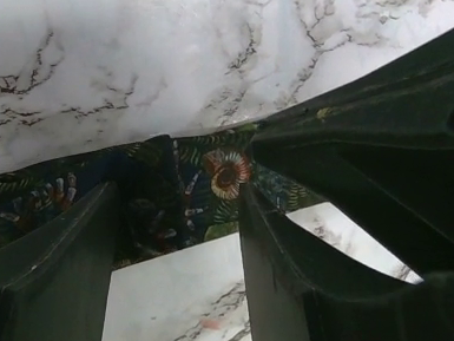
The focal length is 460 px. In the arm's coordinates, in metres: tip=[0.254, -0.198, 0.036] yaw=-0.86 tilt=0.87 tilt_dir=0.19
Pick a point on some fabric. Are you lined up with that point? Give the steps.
Fabric: pixel (181, 184)
Where the gripper would land if it went straight down: (158, 187)
Offset right in the picture ≈ 0.010 m
Offset up in the picture ≈ -0.001 m
Picture right, in the arm's axes = (cos(yaw), sin(yaw)) = (cos(-0.86), sin(-0.86)) = (0.652, -0.758)
Picture up, in the arm's axes = (-sin(yaw), cos(yaw)) = (0.758, 0.652)
Move = offset right * picture right + offset up * picture up = 0.010 * (0.652, -0.758) + (-0.001) * (0.758, 0.652) = (0.006, -0.008) m
Target = tip + move = (0.254, -0.198) + (0.006, -0.008) = (0.260, -0.206) m
Distance to move = sqrt(0.006^2 + (-0.008)^2) = 0.010 m
Lined up (within 0.02 m)? 0.010 < 0.02, so yes
